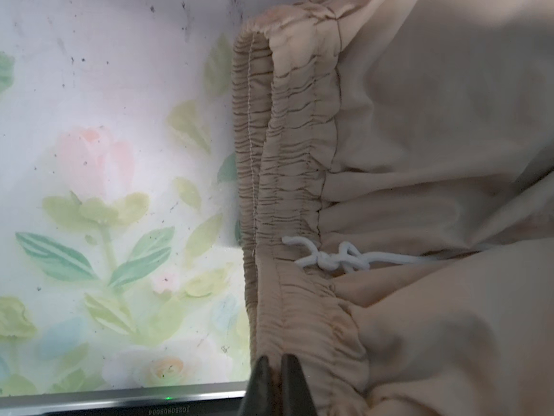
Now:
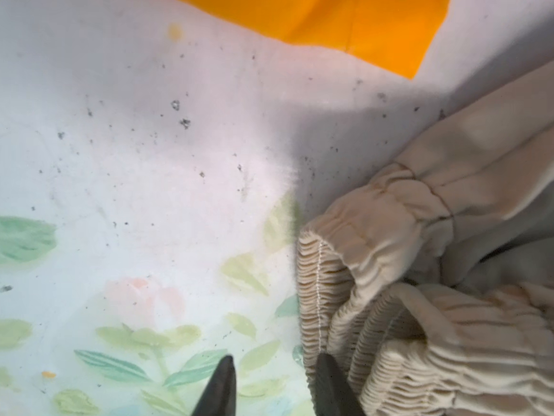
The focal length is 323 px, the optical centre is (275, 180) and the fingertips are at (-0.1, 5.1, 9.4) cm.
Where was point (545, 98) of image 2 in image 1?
out of view
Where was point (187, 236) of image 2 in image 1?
[139, 78]
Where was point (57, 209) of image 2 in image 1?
[18, 38]
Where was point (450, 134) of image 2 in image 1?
out of view
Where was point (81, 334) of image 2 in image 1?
[25, 208]
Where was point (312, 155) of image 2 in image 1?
out of view
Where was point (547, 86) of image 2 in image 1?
out of view
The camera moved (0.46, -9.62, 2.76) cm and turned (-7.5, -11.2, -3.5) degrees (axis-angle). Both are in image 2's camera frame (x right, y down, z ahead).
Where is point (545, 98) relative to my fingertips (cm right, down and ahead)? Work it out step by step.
In image 1: out of view, so can't triangulate
Depth by eye ≈ 9.6 cm
Right of the camera = (x − centre x) × depth ÷ focal length = (545 − 275) × 9.6 ÷ 323 = 8.0 cm
Down from the camera = (y − centre y) × depth ÷ focal length = (98 − 180) × 9.6 ÷ 323 = -2.4 cm
From the fingertips = (right, down, depth) − fingertips = (8.0, -2.4, 9.6) − (-0.1, 5.1, 9.4) = (8.1, -7.5, 0.2) cm
Is that point where the fingertips would close? no
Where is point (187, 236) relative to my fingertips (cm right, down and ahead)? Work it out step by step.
In image 1: (139, 78)
Lens distortion: small
Without the rotation = (139, 78) rotated by (7.5, 11.2, 3.5) degrees = (211, 31)
Disparity in y = 31 − 236 = -205 px
Pixels from centre = 31 − 180 = -149 px
Depth = (focal length × move down − pixels from centre × move ahead) ÷ disparity = (323 × (-9.62) − (-149) × 2.76) ÷ (-205) = (-3107.26 − (-411.24)) ÷ (-205) = -2696.02 ÷ (-205) = 13.2 cm
Right of the camera ≈ -3.6 cm
Down from the camera ≈ 2.1 cm
From the fingertips = (right, down, depth) − fingertips = (-3.6, 2.1, 13.2) − (-0.1, 5.1, 9.4) = (-3.5, -3.0, 3.8) cm
Is that point where the fingertips would close? no
